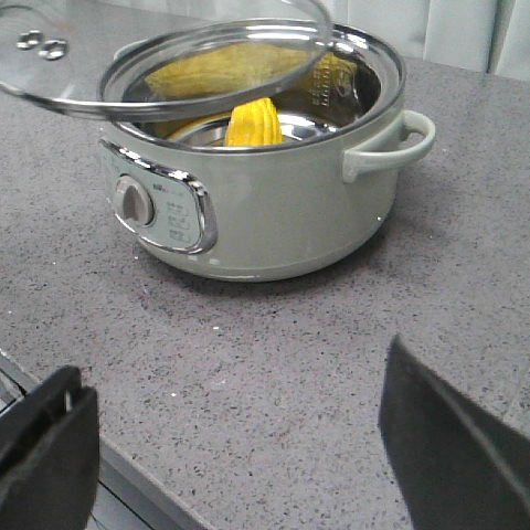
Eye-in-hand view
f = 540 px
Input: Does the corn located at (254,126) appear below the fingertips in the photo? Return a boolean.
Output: False.
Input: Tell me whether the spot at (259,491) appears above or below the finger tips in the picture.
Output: The spot at (259,491) appears below the finger tips in the picture.
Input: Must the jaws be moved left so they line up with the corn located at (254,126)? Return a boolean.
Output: false
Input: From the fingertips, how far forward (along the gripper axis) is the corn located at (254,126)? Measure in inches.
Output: Still 14.7 in.
